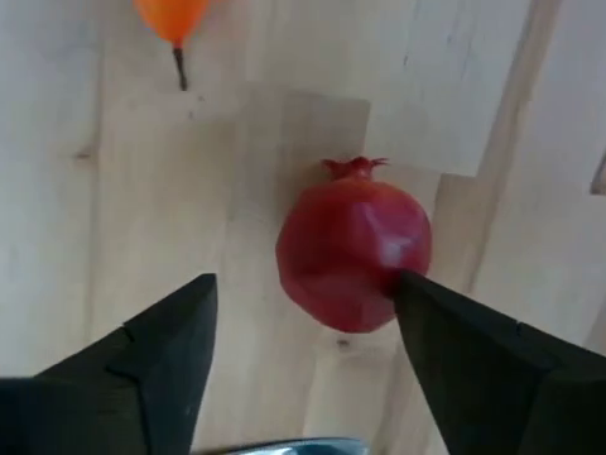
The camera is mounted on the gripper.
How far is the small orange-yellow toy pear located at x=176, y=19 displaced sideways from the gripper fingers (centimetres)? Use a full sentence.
The off-center distance of the small orange-yellow toy pear located at x=176, y=19 from the gripper centerline is 3.7 centimeters left.
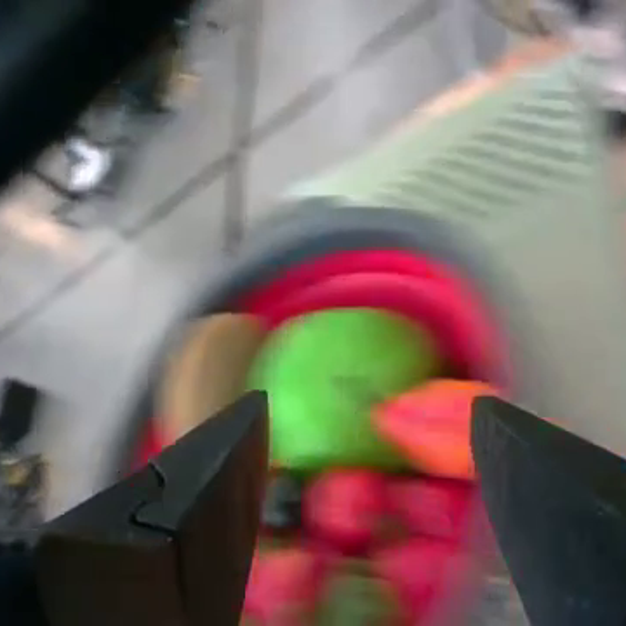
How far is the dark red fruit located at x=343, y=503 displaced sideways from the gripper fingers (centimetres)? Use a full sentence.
The off-center distance of the dark red fruit located at x=343, y=503 from the gripper centerline is 0.3 centimeters left.
